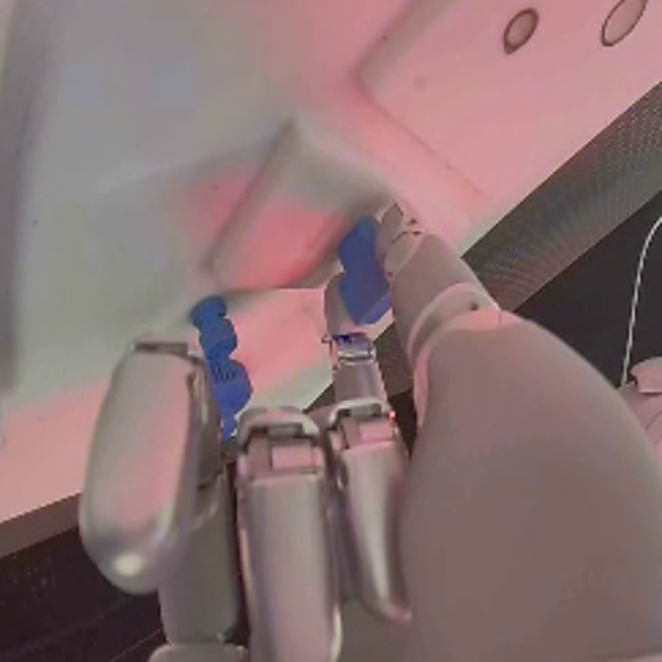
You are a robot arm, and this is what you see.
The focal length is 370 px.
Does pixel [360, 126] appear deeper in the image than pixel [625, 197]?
No
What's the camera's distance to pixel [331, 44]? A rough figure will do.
Pixel [331, 44] has a depth from the camera of 77 mm.
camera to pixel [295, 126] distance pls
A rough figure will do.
By my estimate, pixel [295, 126] is 94 mm from the camera.
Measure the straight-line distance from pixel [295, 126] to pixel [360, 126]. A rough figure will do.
The distance from pixel [295, 126] to pixel [360, 126] is 21 mm.
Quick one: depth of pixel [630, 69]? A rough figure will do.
In this image, the depth of pixel [630, 69] is roughly 117 mm.
